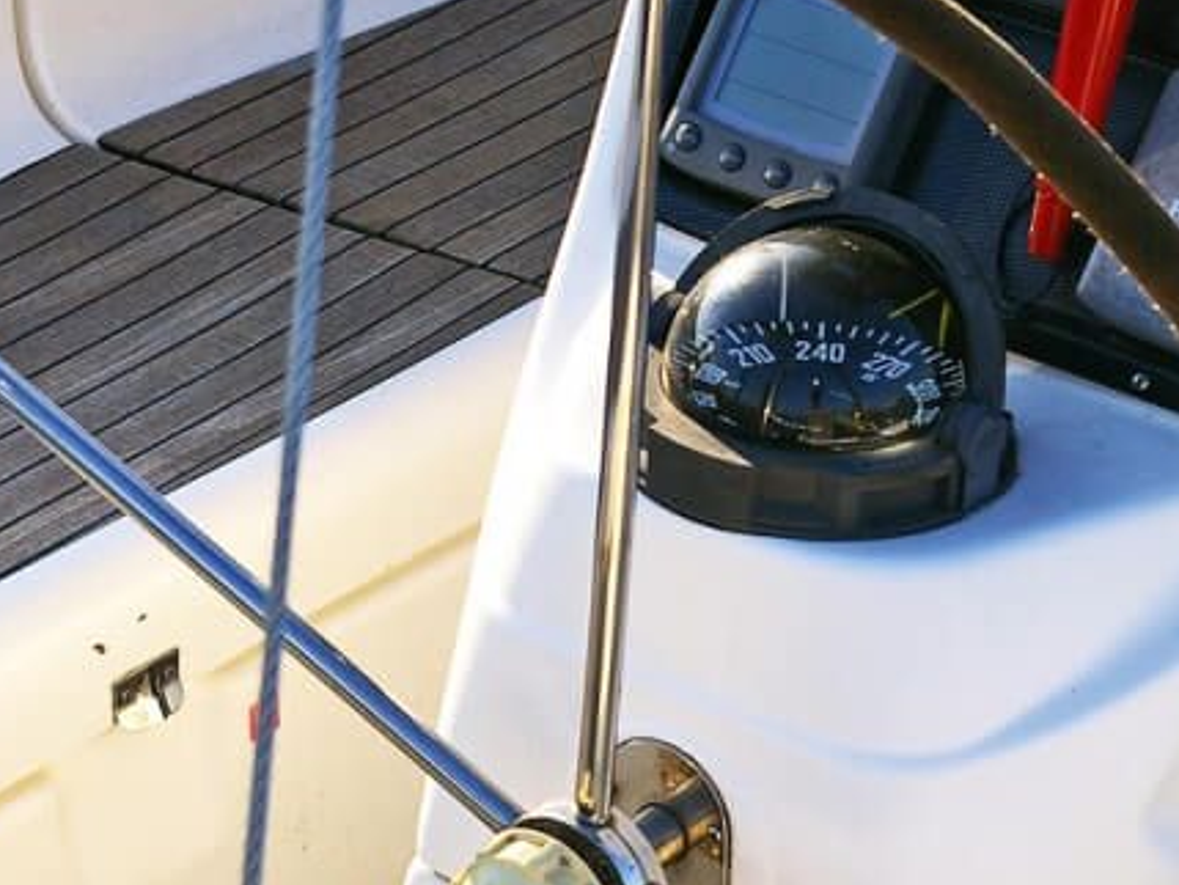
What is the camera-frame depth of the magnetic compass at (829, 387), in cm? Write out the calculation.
Edge pixels: (645, 368), (1004, 368)
Real span across the view ≈ 16.0 cm
Span in the image = 1004 - 645 = 359 px
Focal length ≈ 3370 px
Distance from the camera = focal length × real span / span in the image = 3370 × 16.0 / 359 = 150.2 cm
